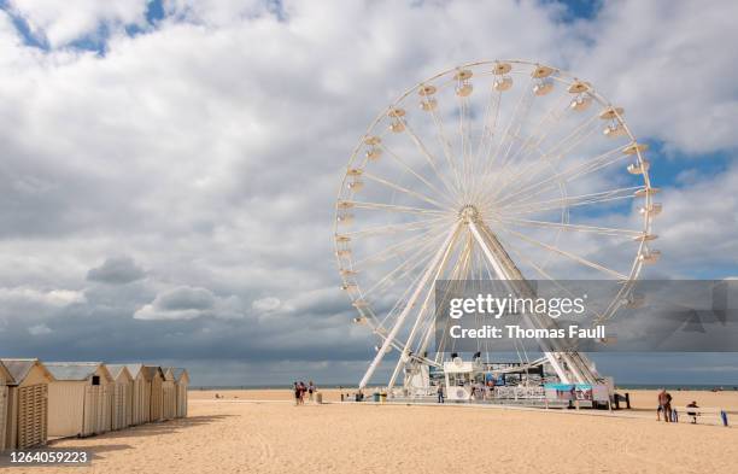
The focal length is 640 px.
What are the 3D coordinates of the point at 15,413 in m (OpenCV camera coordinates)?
(-7.77, 3.87, 14.09)

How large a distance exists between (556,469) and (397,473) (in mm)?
3053

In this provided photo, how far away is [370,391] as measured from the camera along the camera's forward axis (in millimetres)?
43250

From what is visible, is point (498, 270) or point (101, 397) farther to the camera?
point (498, 270)

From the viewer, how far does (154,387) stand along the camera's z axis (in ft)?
76.7

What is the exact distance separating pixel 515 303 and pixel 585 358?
3.94 metres

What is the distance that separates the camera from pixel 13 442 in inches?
551

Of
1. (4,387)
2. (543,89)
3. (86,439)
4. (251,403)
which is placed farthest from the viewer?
(251,403)

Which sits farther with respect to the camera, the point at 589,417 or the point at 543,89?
the point at 543,89

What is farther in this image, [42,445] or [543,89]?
[543,89]

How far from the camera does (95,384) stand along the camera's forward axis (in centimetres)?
1827

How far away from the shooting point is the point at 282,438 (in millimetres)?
17188

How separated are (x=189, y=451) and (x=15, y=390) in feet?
13.3

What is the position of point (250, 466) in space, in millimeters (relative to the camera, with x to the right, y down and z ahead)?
(-2341, 4515, 12648)

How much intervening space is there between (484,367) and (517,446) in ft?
60.8

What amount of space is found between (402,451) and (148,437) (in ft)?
24.9

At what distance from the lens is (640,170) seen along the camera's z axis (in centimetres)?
2759

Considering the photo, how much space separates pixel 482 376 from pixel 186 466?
22.3 m

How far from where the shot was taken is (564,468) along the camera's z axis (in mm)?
12250

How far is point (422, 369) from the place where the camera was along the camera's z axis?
1298 inches

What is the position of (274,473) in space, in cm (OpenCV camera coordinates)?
(-173, 433, 1176)

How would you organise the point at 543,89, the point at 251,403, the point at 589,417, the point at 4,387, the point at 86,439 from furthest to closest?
1. the point at 251,403
2. the point at 543,89
3. the point at 589,417
4. the point at 86,439
5. the point at 4,387

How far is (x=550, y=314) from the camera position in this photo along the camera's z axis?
28.0 metres
